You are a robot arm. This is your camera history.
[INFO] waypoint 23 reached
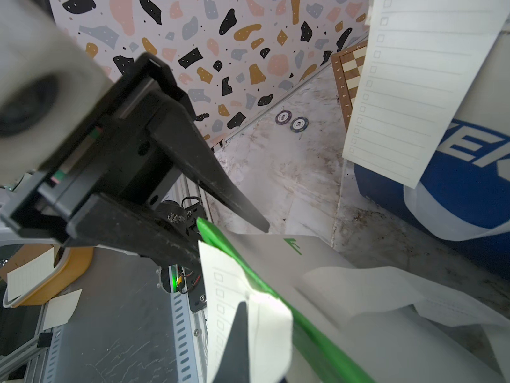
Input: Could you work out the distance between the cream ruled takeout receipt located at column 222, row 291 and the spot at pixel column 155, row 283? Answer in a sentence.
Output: A straight line from the cream ruled takeout receipt located at column 222, row 291 to the spot at pixel column 155, row 283 would be 437 mm long.
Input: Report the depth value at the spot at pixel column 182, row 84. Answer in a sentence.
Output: The z-distance from the camera to the spot at pixel column 182, row 84 is 514 mm.
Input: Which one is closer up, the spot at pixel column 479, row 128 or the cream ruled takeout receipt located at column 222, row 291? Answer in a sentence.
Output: Of the two, the spot at pixel column 479, row 128 and the cream ruled takeout receipt located at column 222, row 291, the one nearest the camera is the cream ruled takeout receipt located at column 222, row 291.
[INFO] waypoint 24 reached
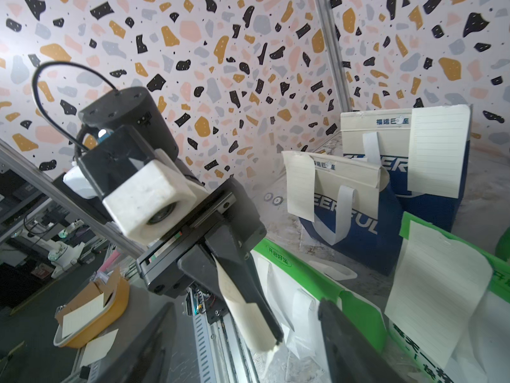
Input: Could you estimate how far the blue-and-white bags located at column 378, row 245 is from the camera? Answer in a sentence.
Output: The photo places the blue-and-white bags located at column 378, row 245 at a depth of 376 mm.
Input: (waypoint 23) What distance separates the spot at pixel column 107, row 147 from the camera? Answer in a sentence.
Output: The range from the camera to the spot at pixel column 107, row 147 is 96 mm.
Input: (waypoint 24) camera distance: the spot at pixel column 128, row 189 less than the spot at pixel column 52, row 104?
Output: Yes
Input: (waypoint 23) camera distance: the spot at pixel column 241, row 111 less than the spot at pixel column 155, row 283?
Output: No
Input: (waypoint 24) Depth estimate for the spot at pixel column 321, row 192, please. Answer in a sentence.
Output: The spot at pixel column 321, row 192 appears at a camera distance of 435 mm.
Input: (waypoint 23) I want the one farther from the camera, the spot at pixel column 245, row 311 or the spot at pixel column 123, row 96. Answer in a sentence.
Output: Comparing the spot at pixel column 245, row 311 with the spot at pixel column 123, row 96, the object at greater depth is the spot at pixel column 123, row 96.
